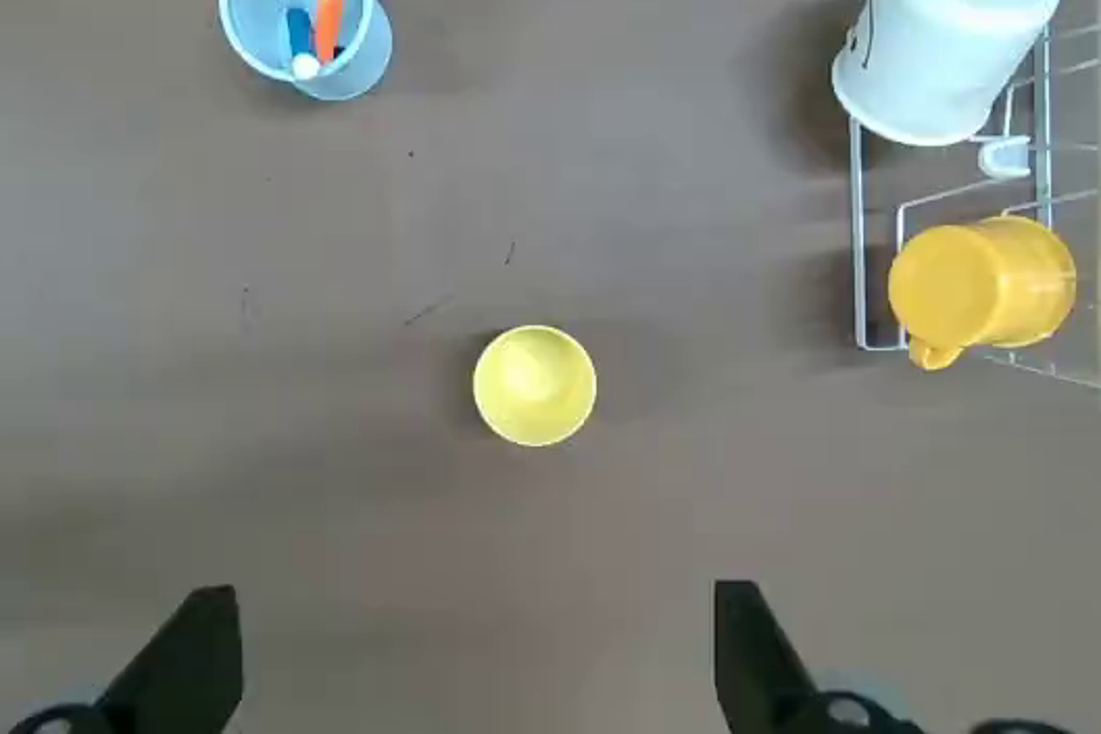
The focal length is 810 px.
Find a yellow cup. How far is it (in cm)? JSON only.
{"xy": [534, 384], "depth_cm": 55.7}
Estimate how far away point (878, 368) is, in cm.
57.7
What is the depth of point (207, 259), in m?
0.580
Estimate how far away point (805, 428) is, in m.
0.583
